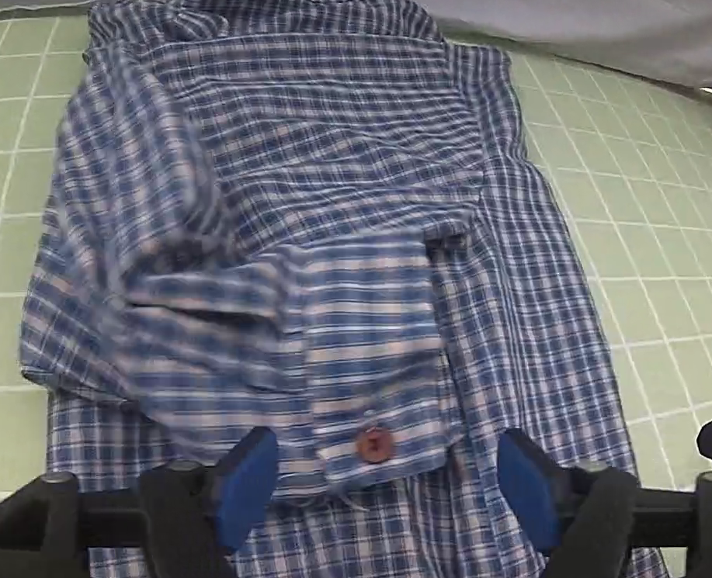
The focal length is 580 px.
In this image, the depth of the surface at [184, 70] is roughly 28cm.
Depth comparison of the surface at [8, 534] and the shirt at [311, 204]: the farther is the shirt at [311, 204].
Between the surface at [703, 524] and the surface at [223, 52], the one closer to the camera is the surface at [703, 524].
